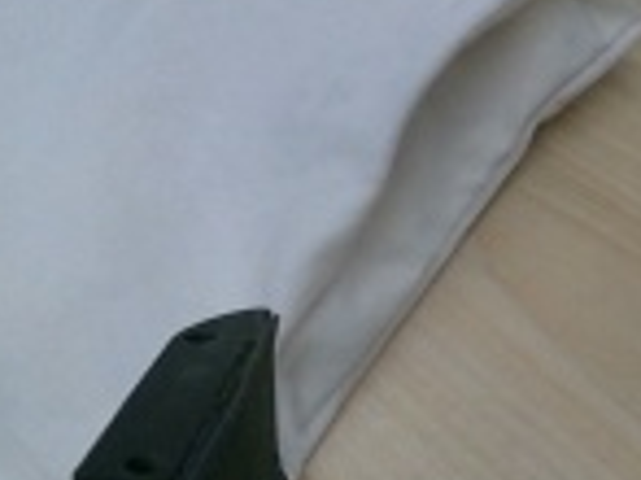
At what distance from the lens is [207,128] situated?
194 millimetres

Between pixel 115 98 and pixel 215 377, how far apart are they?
125mm

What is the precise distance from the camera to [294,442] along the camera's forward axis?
168mm

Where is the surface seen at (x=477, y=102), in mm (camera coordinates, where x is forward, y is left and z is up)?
(197, -33, 28)

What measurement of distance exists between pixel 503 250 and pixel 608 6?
0.06 metres

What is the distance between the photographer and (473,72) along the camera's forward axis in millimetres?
196

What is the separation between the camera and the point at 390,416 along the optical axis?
0.567ft

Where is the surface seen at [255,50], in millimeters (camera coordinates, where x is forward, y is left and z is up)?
(201, 13, 39)

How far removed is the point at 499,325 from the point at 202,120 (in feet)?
0.23

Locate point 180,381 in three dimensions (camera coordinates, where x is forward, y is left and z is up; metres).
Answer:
(0.087, 0.013, -0.013)

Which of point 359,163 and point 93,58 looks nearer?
point 359,163

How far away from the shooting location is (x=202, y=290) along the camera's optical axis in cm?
17.4

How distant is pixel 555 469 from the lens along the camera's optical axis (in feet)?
0.53

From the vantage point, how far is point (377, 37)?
0.19 meters

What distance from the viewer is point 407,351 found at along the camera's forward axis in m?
0.18

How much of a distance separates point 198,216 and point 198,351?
9.1 cm

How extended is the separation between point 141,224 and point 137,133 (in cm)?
2.2

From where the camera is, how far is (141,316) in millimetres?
171

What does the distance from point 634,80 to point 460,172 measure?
0.05 meters
